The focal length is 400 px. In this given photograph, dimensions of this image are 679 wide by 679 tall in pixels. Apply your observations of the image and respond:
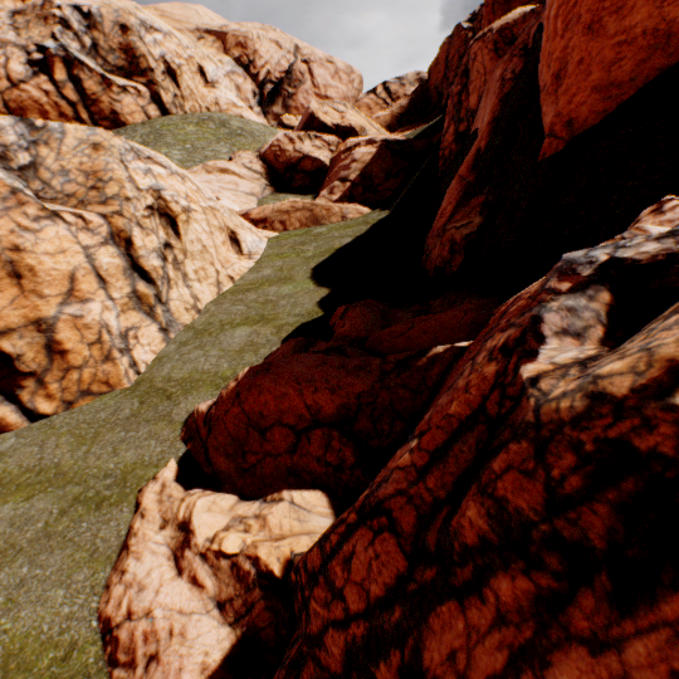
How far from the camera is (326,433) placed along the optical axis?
7327 millimetres

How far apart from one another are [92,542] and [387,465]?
5.97m

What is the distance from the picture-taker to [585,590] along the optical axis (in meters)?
1.99

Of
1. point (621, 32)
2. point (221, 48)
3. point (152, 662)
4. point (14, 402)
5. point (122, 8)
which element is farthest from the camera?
point (221, 48)

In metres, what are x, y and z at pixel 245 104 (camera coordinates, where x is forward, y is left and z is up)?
(63.79, 15.49, 38.73)

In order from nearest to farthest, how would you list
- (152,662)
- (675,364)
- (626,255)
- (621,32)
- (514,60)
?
1. (675,364)
2. (626,255)
3. (152,662)
4. (621,32)
5. (514,60)

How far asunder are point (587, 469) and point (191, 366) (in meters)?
10.5

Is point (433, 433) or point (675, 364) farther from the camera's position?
point (433, 433)

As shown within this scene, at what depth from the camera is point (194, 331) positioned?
42.7 feet

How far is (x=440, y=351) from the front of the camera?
6.43 meters

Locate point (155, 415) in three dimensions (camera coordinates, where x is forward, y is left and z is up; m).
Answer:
(9.56, 4.43, -1.81)

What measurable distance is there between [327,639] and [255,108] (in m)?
75.8

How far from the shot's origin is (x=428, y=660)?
2555mm

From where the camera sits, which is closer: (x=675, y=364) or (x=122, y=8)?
(x=675, y=364)

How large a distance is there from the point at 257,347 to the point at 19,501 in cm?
620

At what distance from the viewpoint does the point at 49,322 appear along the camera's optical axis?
406 inches

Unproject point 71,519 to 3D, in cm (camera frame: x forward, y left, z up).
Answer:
(736, 495, -331)

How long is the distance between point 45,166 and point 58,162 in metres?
0.38

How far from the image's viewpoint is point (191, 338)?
12.6 meters

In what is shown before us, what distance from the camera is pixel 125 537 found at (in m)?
6.91

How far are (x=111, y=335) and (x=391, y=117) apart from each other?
4839cm

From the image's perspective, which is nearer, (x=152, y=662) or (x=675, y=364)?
(x=675, y=364)

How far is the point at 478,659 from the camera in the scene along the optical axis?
7.62 ft
